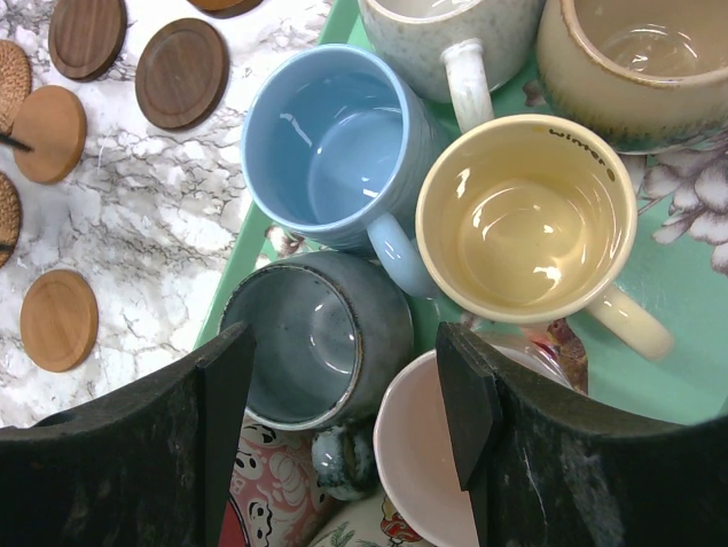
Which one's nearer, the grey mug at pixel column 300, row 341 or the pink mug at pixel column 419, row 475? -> The pink mug.
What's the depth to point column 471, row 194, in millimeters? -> 230 mm.
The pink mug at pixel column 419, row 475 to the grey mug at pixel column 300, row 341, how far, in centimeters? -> 11.9 cm.
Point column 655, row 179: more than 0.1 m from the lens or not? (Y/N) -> Y.
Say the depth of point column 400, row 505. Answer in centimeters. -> 19.1 cm.
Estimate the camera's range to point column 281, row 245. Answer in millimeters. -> 320 mm.
